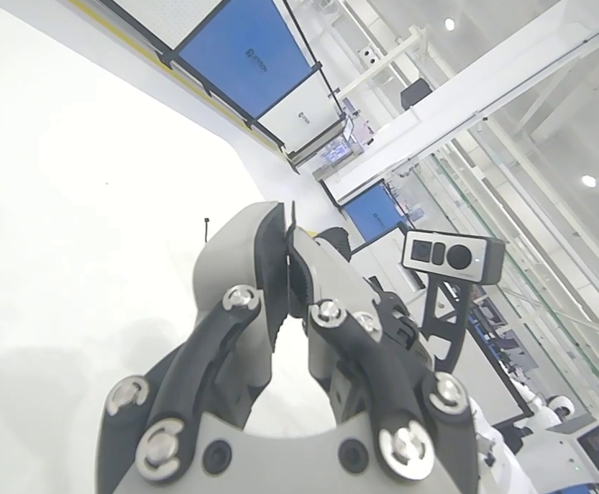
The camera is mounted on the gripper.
- Could you tell me how far apart the point at (18,138) and the point at (93,380) really are?
- Approx. 0.215 m.
- How far from the camera would you say the point at (541,241) is?
- Approx. 6.428 m.
- I need to know which is nearer the camera, the point at (258,490) or the point at (106,368).
- The point at (258,490).
